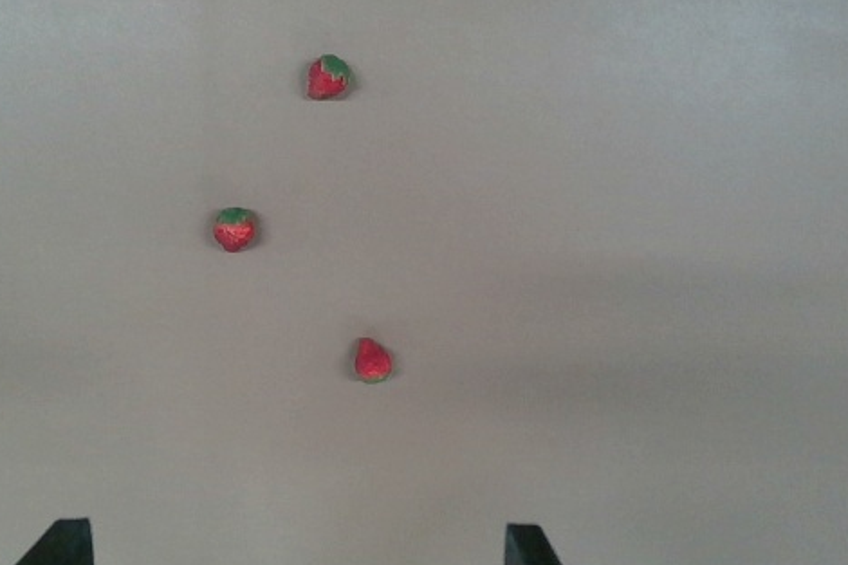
### Tell me the distance from the viewpoint to the strawberry @ [233, 228]. Measure in cm. Reply in plain English.
From the look of it, the strawberry @ [233, 228] is 56 centimeters from the camera.

### alignment move for the strawberry @ [233, 228]? Measure in cm. Reply in plain English.
Getting the TCP in line with the strawberry @ [233, 228] takes 8 centimeters to the left and 6 centimeters up.

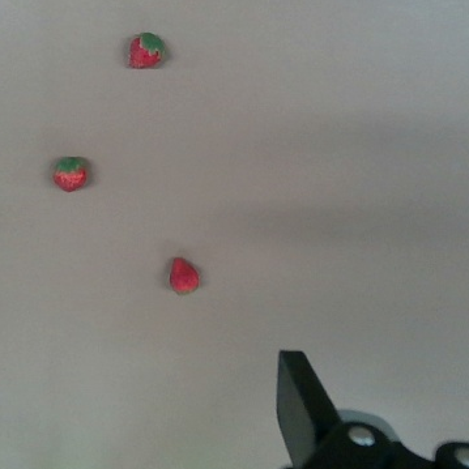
### Tell me the distance from the viewpoint to the strawberry @ [145, 47]. Measure in cm. Reply in plain English.
From the look of it, the strawberry @ [145, 47] is 46 centimeters from the camera.

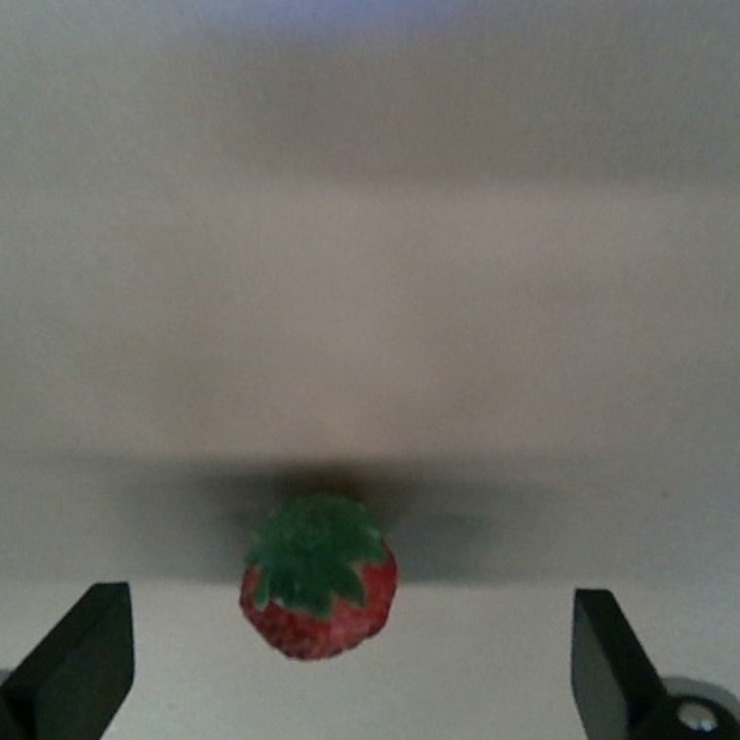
### Tell me the distance from the viewpoint to the strawberry. Measure in cm. Reply in plain English.
From the look of it, the strawberry is 14 centimeters from the camera.

